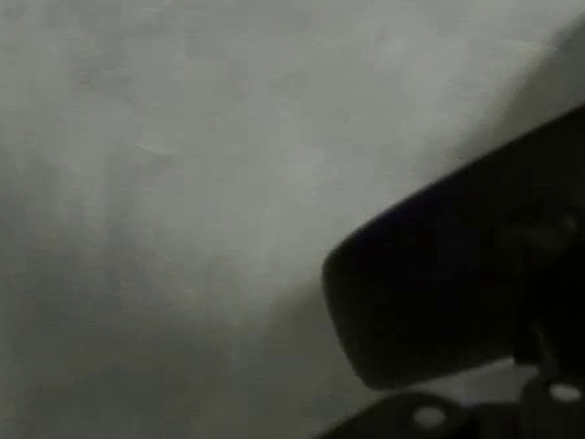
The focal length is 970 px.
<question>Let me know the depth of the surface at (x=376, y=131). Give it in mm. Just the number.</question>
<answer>418</answer>
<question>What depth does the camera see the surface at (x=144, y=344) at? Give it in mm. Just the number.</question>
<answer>463</answer>
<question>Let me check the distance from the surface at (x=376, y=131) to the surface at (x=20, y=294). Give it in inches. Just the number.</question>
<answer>7.8</answer>
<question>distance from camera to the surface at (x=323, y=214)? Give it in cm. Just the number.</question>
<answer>42.8</answer>
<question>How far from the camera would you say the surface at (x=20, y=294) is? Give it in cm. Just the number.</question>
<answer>49.1</answer>
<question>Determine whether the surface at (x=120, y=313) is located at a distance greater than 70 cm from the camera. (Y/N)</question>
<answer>N</answer>
